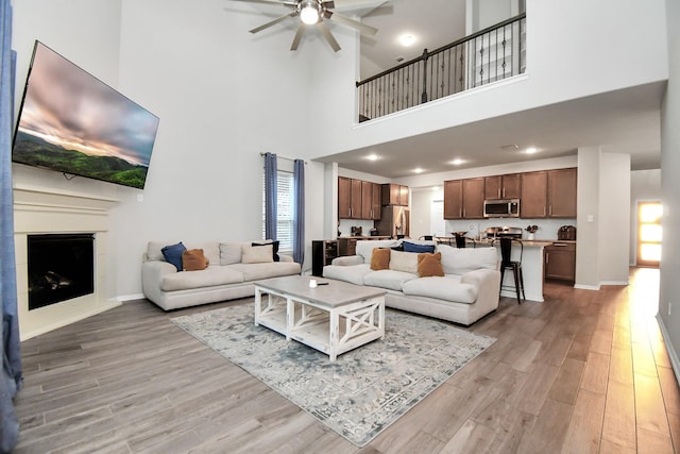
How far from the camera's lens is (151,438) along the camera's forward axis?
1.56 meters

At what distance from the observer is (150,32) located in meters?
4.61

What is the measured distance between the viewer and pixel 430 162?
22.8ft

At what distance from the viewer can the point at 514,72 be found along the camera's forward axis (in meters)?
4.95

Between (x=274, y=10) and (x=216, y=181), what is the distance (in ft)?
12.2

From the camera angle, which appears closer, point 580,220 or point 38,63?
point 38,63

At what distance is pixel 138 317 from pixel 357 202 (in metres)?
5.47

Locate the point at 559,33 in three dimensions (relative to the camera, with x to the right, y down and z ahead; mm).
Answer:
(2637, -2324, 3578)

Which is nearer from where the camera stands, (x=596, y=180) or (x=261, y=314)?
(x=261, y=314)

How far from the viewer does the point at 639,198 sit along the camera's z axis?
909cm

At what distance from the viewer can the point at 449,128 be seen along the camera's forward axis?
4.58 m

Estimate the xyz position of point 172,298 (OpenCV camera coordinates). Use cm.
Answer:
(-215, 92, 383)

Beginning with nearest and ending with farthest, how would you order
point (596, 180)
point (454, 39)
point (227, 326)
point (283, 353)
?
point (283, 353) < point (227, 326) < point (596, 180) < point (454, 39)

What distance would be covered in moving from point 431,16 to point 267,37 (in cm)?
349

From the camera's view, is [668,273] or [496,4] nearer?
[668,273]

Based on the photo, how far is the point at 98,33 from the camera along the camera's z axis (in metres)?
3.89

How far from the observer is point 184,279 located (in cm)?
392

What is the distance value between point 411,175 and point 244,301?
628 cm

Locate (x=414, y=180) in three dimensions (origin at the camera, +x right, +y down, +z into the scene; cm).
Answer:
(224, -140, 889)

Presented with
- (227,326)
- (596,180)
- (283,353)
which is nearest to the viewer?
(283,353)

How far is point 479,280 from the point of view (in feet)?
11.2

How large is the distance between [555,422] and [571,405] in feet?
0.91

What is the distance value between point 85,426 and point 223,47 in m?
5.92
